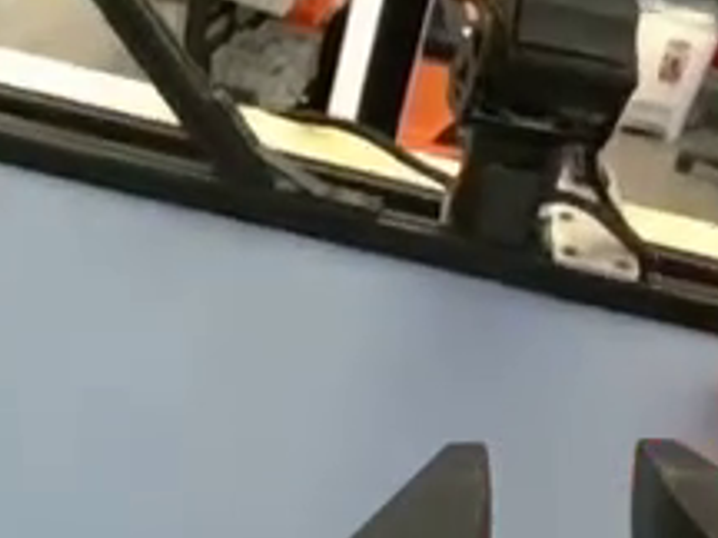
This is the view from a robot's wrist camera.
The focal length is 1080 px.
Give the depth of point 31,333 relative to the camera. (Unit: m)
0.450 m
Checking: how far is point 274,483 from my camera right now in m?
0.393 m
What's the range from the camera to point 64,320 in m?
0.465 m
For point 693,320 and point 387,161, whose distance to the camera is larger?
point 387,161
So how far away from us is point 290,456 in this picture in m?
0.410 m
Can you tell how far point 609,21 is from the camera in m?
0.534 m
